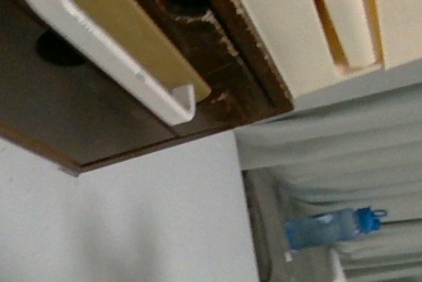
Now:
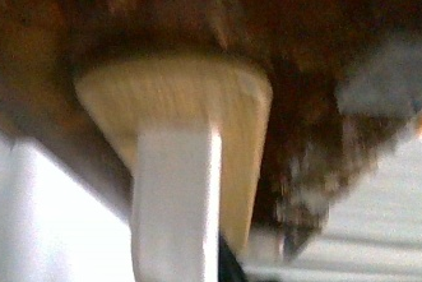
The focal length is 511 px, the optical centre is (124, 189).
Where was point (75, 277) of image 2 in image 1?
out of view
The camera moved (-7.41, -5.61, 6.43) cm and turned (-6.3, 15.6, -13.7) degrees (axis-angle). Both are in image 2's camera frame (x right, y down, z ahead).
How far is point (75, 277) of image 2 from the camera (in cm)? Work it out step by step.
Same point in image 1: out of view, so can't triangulate
Estimated depth ≈ 54.4 cm
